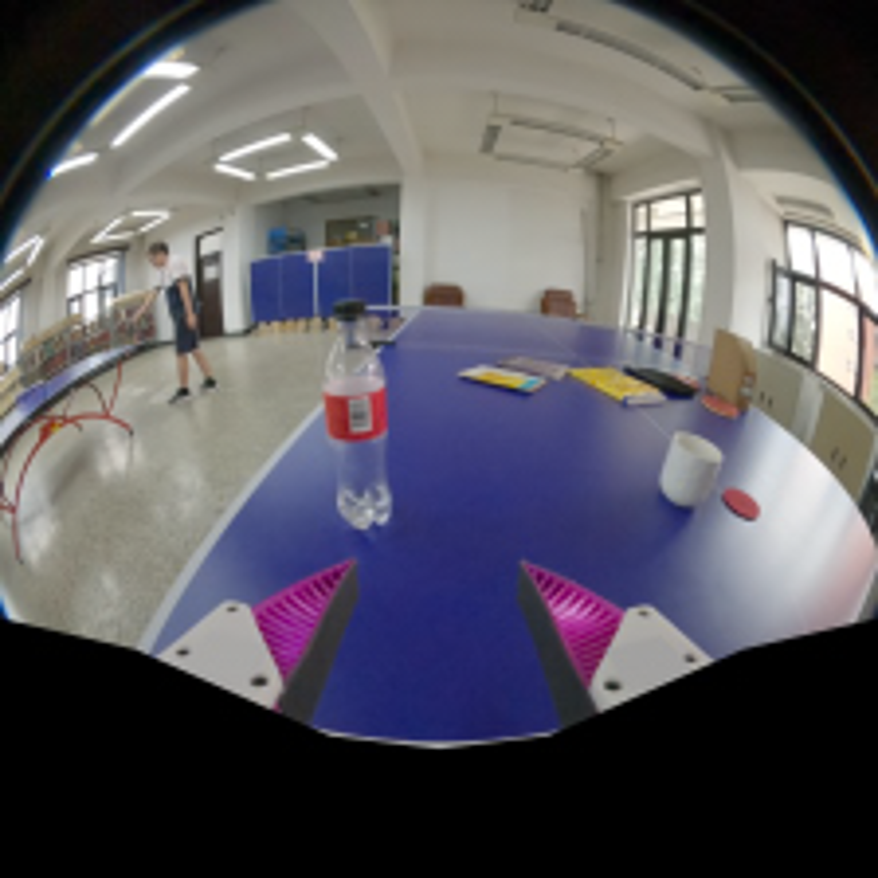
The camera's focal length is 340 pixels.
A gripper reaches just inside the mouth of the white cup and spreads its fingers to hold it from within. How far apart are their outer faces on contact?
8.0 cm
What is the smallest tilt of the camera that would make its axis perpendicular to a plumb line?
27°
